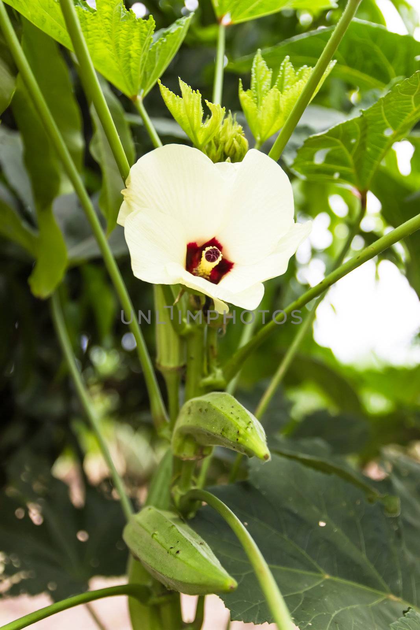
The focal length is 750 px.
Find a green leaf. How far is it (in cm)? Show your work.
Position in the image: (44, 147)
Edges: (36, 28), (50, 293)
Apparent span = √((50 - 36)² + (293 - 28)²) = 265 px
Real span ≈ 15.2 cm
Distance = focal length × real span / apparent span = 750 × 15.2 / 265 = 43.0 cm
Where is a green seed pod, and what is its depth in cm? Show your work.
Position in the image: (176, 553)
Edges: (130, 519), (226, 591)
Apparent span = √((226 - 130)² + (591 - 519)²) = 120 px
Real span ≈ 5.0 cm
Distance = focal length × real span / apparent span = 750 × 5.0 / 120 = 31.2 cm
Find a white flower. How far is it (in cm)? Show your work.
Position in the image: (210, 223)
Edges: (125, 199), (295, 248)
Apparent span = √((295 - 125)² + (248 - 199)²) = 177 px
Real span ≈ 7.1 cm
Distance = focal length × real span / apparent span = 750 × 7.1 / 177 = 30.1 cm
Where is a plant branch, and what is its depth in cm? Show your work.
Position in the image: (86, 402)
Edges: (52, 296), (128, 519)
Apparent span = √((128 - 52)² + (519 - 296)²) = 236 px
Real span ≈ 14.3 cm
Distance = focal length × real span / apparent span = 750 × 14.3 / 236 = 45.4 cm
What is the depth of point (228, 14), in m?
0.410
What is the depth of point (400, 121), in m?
0.367
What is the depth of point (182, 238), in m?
0.301
